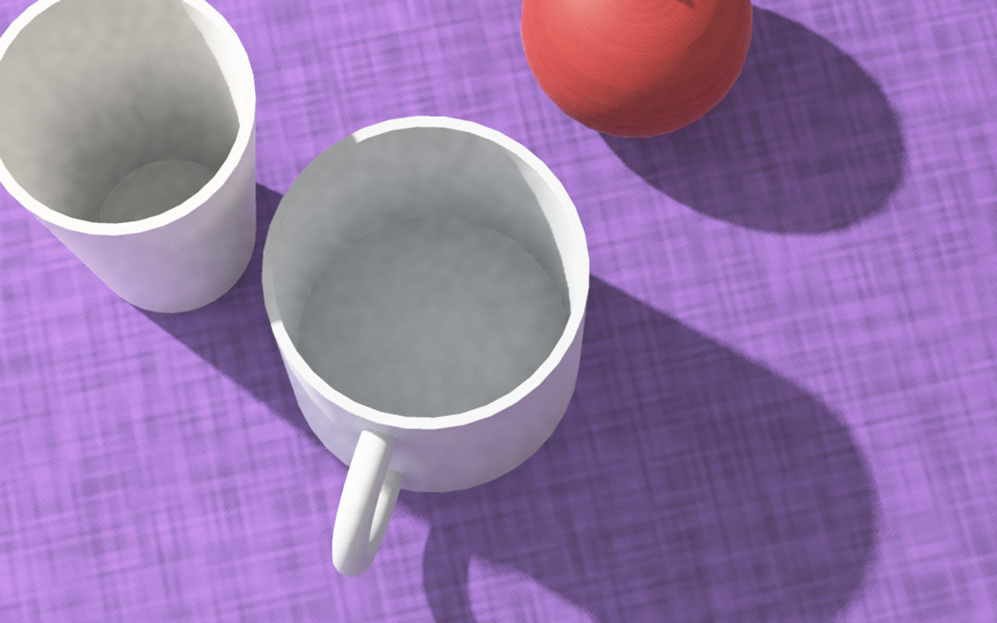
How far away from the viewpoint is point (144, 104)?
718mm

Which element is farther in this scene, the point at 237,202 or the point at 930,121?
the point at 930,121

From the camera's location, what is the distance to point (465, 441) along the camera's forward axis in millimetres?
668

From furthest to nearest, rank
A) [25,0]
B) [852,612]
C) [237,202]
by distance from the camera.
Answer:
[25,0]
[852,612]
[237,202]

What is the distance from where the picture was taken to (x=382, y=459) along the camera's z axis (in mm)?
656

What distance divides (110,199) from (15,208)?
0.102 ft

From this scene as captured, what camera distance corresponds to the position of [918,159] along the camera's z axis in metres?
0.758

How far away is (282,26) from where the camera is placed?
771mm

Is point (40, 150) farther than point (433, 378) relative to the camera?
No

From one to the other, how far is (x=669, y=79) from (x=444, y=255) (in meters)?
0.093

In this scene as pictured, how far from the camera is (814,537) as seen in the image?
724mm

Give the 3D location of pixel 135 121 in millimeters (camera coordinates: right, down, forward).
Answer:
(-110, -58, 727)

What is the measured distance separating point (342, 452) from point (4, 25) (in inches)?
7.28

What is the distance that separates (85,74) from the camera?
27.15 inches

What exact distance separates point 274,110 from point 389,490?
0.449 feet

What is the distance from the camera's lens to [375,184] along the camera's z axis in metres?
0.709

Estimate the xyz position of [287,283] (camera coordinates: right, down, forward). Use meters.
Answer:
(-0.062, -0.008, 0.696)
